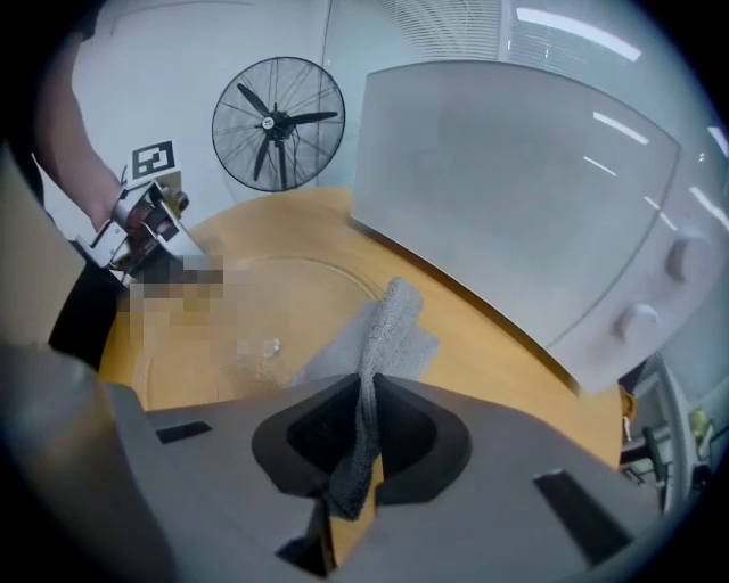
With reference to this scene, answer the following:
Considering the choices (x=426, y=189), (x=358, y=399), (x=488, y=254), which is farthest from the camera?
(x=426, y=189)

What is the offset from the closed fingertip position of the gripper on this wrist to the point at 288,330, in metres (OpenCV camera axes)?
(-0.060, -0.018, 0.038)

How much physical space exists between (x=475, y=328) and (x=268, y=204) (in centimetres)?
53.7

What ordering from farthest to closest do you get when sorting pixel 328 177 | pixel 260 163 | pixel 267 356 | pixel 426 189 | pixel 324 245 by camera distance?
pixel 328 177 → pixel 260 163 → pixel 324 245 → pixel 426 189 → pixel 267 356

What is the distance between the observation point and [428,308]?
0.611 ft

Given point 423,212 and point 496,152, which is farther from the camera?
point 423,212

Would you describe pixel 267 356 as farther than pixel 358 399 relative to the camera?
Yes

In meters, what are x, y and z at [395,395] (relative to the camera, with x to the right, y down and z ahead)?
(0.016, 0.052, 0.078)

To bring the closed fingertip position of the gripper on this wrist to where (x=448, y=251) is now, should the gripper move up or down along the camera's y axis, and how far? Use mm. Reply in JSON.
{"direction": "up", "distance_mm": 102}

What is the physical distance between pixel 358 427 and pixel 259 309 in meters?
0.141

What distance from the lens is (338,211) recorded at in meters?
0.392

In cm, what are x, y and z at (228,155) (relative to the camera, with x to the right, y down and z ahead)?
(-76.6, -76.9, 66.2)

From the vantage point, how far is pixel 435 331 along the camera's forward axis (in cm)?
16.3

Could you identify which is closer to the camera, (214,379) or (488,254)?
(214,379)

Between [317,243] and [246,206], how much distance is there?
32.3cm

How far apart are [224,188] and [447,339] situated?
1.489 meters

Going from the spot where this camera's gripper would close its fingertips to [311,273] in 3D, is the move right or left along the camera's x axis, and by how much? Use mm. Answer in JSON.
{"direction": "left", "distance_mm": 57}

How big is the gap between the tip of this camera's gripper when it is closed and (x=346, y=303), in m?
0.079

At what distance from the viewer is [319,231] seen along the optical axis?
0.982ft

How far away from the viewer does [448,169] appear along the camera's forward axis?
15.0 centimetres

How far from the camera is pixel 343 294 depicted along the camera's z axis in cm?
18.1

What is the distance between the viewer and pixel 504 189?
0.119 metres

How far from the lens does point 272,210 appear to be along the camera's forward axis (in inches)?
14.84

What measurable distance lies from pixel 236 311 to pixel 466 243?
0.257 m

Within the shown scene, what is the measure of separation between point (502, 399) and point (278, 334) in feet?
0.681

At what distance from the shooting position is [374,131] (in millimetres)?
191

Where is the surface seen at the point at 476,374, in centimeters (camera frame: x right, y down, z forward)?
(10.1, 7.4, 13.1)
